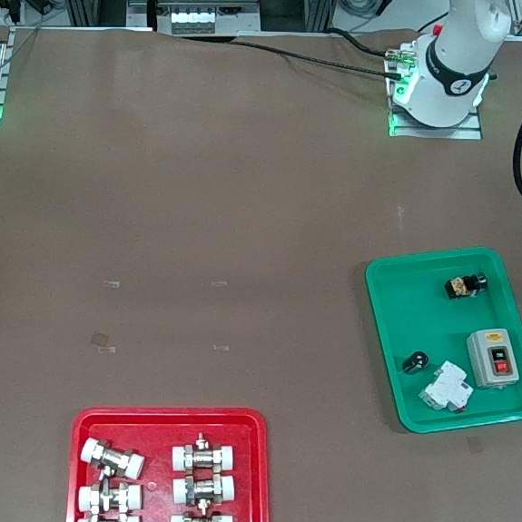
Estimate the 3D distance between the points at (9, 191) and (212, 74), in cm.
51.0
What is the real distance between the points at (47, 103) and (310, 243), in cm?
64.6
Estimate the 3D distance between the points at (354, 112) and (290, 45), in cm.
21.6
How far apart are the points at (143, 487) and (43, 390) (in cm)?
25.3
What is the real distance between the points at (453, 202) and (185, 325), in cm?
60.0
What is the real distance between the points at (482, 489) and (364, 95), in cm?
83.7
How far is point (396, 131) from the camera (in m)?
1.261
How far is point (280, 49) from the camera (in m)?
1.314
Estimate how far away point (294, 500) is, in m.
1.018
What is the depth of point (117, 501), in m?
0.967
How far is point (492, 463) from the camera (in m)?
1.033
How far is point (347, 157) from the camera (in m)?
1.237
